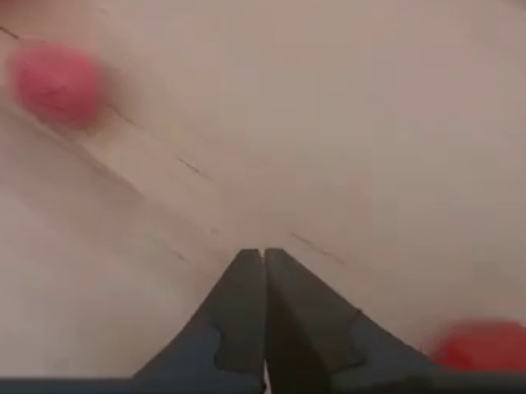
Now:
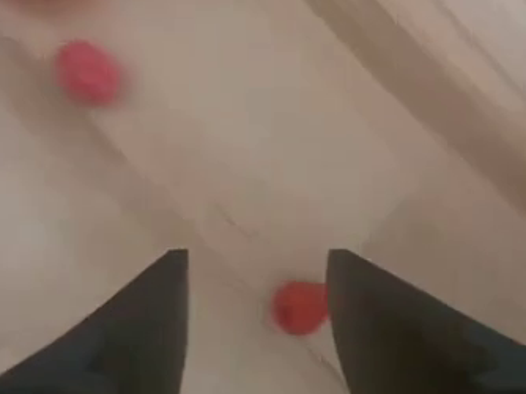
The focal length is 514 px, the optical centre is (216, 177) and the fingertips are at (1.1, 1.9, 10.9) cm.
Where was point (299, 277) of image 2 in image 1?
[469, 319]
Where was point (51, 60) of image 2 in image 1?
[4, 76]
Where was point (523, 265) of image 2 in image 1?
out of view
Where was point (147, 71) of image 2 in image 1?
[146, 64]
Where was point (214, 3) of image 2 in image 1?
out of view
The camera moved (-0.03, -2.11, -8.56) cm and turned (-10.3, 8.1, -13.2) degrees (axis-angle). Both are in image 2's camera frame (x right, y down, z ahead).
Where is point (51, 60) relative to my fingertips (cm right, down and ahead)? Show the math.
Same point in image 1: (4, 76)
Lens distortion: small
Corrected for the turn = (4, 76) rotated by (10.3, -8.1, 13.2) degrees = (-59, -98)
Shift in y = -98 - 60 = -158 px
Pixels from centre = -98 - 177 = -275 px
Depth = (focal length × move down - pixels from centre × move ahead) / shift = (514 × (-2.11) - (-275) × (-8.56)) / (-158) = (-1084.54 - 2354) / (-158) = -3438.54 / (-158) = 21.8 cm
Right of the camera = (x - centre x) × depth / focal length = (51 - 216) × 21.8 / 514 = -7.0 cm
Down from the camera = (y - centre y) × depth / focal length = (60 - 177) × 21.8 / 514 = -5.0 cm
From the fingertips = (right, down, depth) - fingertips = (-7.0, -5.0, 21.8) - (1.1, 1.9, 10.9) = (-8.1, -6.9, 10.9) cm
Would the fingertips close on that exact spot? no
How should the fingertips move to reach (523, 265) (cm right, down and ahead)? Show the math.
Same point in image 1: out of view, so can't triangulate
Depth ≈ 25.2 cm
Right of the camera ≈ 15.2 cm
Down from the camera ≈ 4.4 cm
From the fingertips = (right, down, depth) - fingertips = (15.2, 4.4, 25.2) - (1.1, 1.9, 10.9) = (14.1, 2.5, 14.3) cm
Would the fingertips close on that exact spot? no
